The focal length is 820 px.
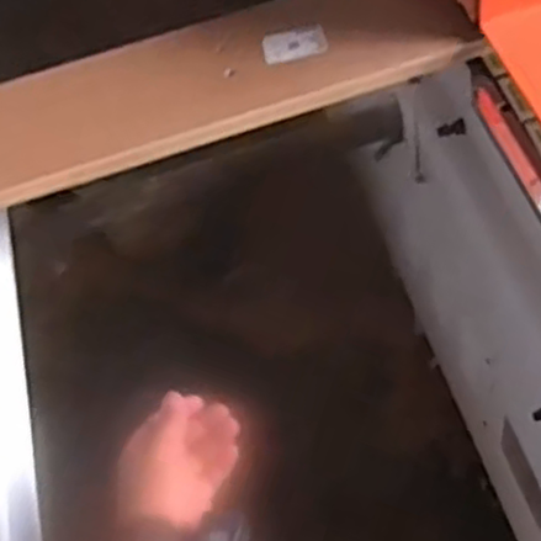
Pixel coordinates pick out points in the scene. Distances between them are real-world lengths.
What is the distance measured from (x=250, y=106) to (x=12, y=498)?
434 millimetres

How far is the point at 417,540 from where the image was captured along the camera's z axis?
1.488 meters

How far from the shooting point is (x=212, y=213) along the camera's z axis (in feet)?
6.955

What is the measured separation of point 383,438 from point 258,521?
1.017 feet

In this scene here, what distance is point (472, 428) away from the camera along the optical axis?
144.6 centimetres

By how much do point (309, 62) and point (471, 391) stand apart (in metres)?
0.710

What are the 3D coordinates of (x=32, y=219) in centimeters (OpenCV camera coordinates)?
(-32.2, -6.4, 118.7)

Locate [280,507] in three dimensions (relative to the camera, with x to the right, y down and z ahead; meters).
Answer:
(0.018, 0.463, 1.577)

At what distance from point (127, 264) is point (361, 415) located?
27.67 inches

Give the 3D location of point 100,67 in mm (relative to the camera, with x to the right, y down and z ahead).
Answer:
(-179, -213, 950)

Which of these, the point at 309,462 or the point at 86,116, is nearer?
the point at 86,116

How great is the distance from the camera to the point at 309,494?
153.7 cm

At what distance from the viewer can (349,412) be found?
157.3 cm

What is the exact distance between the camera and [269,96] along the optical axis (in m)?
0.862

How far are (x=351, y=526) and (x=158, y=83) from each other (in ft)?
3.098

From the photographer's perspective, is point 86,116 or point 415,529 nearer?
point 86,116

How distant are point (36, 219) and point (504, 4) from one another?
2.229 feet

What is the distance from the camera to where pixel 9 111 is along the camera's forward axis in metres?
0.919

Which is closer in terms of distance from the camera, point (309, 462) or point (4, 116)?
point (4, 116)

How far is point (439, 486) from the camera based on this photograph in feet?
4.989

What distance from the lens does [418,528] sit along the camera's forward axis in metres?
1.498
